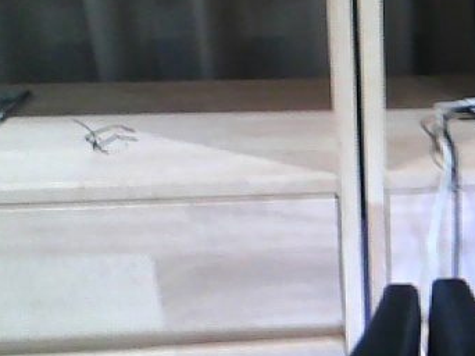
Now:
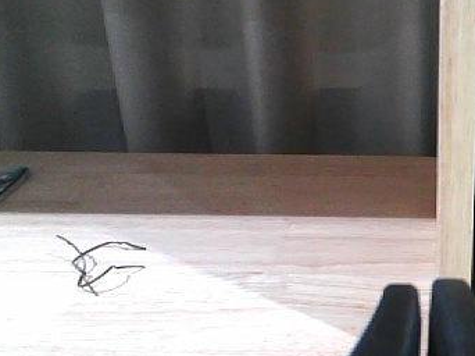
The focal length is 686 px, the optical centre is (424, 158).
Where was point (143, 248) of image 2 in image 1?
[134, 130]
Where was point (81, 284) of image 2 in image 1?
[95, 149]
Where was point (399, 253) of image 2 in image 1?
[314, 127]
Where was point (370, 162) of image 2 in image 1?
[292, 83]
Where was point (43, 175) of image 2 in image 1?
[43, 96]
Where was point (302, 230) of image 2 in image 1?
[245, 119]
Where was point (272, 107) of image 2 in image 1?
[214, 49]
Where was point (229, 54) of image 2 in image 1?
[179, 8]
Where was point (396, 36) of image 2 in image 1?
out of view
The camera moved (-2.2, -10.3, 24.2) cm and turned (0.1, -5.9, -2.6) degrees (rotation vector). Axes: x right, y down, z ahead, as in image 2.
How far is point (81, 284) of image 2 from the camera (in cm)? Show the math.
Match in image 1: (95, 149)
Lens distortion: small
With the camera's turn undone = (95, 149) rotated by (-0.1, 5.9, 2.6) degrees = (179, 138)
Shift in y = 138 - 284 = -146 px
Pixels from centre = 138 - 158 = -20 px
Depth = (focal length * move down - pixels from centre * move ahead) / shift = (686 * (-10.3) - (-20) * 24.2) / (-146) = (-7065.8 - (-484)) / (-146) = -6581.8 / (-146) = 45.1 cm
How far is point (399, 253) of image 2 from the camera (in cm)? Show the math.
Match in image 1: (314, 127)
Lens distortion: small
With the camera's turn undone = (314, 127) rotated by (-0.1, 5.9, 2.6) degrees = (387, 125)
Shift in y = 125 - 253 = -128 px
Pixels from centre = 125 - 158 = -33 px
Depth = (focal length * move down - pixels from centre * move ahead) / shift = (686 * (-10.3) - (-33) * 24.2) / (-128) = (-7065.8 - (-798.6)) / (-128) = -6267.2 / (-128) = 49.0 cm
